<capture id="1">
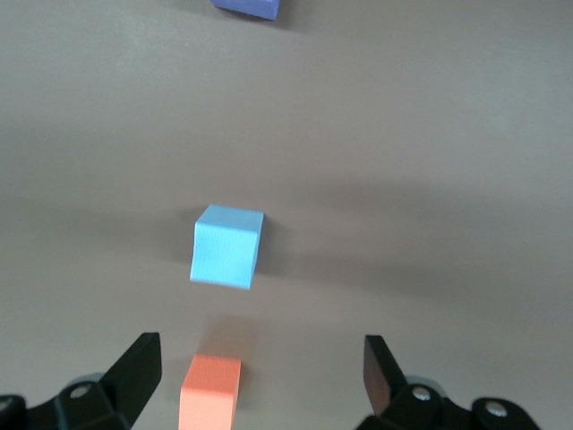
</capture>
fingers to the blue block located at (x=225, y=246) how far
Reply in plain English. Distance from the fingertips to the blue block located at (x=225, y=246): 172mm.
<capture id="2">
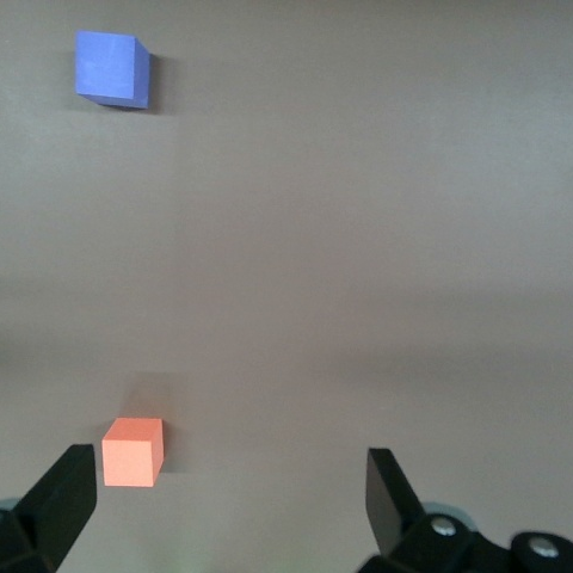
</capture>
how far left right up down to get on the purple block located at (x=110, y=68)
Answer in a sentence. In its own frame, the gripper should go toward the purple block located at (x=110, y=68) by 143mm left and 246mm up.
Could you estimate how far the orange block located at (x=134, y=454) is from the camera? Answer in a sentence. The photo places the orange block located at (x=134, y=454) at a depth of 563mm.
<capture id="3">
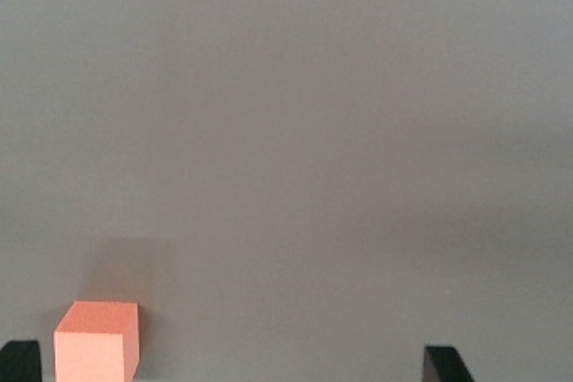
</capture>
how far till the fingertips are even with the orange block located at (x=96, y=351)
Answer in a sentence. For the fingertips to be even with the orange block located at (x=96, y=351), the arm must advance 380mm.
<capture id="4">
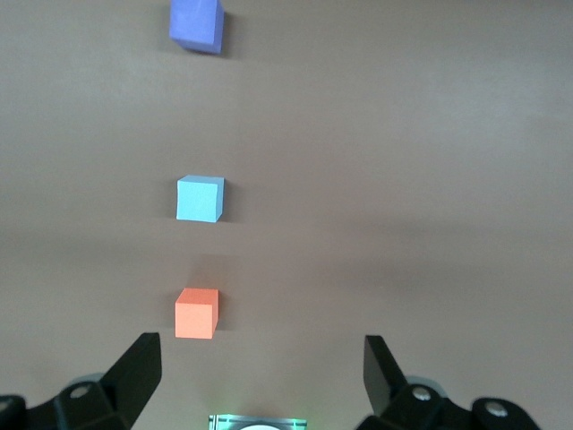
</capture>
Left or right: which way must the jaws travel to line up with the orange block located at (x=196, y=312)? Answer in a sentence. The lateral correction needed for the orange block located at (x=196, y=312) is to the left.
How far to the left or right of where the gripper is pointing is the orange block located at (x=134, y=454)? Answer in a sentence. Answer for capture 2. To be in line with the orange block located at (x=134, y=454), the fingertips should slide 146mm left.
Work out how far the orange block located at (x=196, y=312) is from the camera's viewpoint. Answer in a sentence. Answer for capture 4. Looking through the camera, the orange block located at (x=196, y=312) is about 566mm away.
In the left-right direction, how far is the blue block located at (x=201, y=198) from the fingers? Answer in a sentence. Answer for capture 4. Taken left-right from the claw, the blue block located at (x=201, y=198) is located 115mm left.
